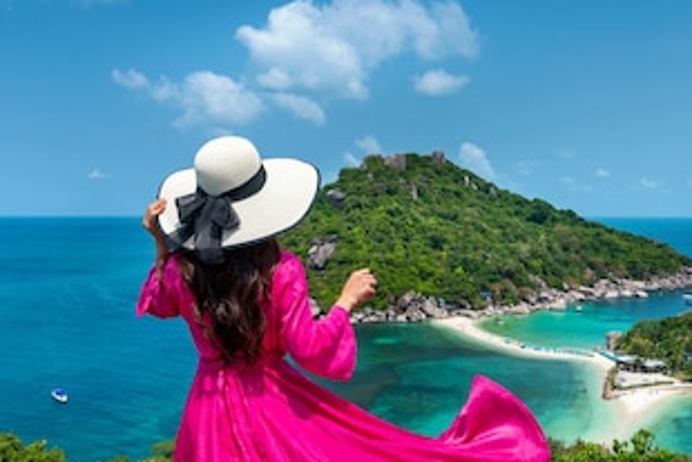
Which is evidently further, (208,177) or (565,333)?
(565,333)

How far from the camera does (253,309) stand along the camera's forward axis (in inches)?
118

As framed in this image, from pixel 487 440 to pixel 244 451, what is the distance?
1.40 meters

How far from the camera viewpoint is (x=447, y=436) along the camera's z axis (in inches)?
155

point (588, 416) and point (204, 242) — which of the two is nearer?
point (204, 242)

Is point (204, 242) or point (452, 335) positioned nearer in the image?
point (204, 242)

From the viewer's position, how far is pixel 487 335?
59.9 metres

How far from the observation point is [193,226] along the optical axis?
298cm

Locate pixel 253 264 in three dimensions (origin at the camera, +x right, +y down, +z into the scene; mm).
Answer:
(-390, 159, 2994)

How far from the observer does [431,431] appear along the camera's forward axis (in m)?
37.0

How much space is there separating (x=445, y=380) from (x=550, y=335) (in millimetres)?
18967

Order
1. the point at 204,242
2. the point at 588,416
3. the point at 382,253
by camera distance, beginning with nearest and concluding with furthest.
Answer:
the point at 204,242
the point at 588,416
the point at 382,253

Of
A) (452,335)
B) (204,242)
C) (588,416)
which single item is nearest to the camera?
(204,242)

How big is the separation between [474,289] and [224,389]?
71337 millimetres

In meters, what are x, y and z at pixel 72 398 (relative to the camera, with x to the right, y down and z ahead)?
(-17.95, 11.37, 46.32)

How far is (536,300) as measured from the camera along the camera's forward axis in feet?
252

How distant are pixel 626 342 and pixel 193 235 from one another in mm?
55247

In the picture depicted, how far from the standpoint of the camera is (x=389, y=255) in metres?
75.6

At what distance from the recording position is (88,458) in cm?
3612

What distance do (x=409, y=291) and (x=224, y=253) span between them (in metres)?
66.6

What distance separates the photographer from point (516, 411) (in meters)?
3.80

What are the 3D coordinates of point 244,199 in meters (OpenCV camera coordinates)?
(-0.42, -0.12, 2.99)

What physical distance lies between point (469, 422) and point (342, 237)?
76773mm
